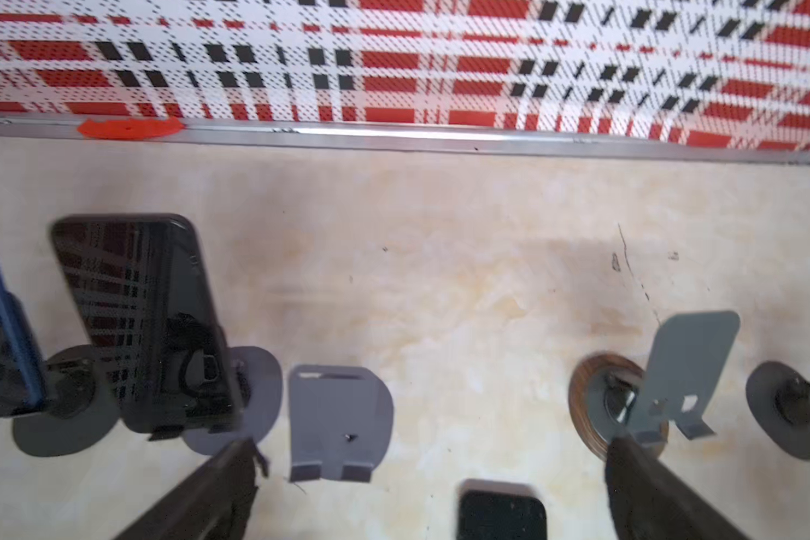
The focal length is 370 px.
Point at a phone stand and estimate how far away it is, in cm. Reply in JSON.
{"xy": [702, 333], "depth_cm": 25.9}
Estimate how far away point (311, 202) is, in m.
0.418
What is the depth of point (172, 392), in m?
0.241
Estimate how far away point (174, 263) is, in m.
0.207
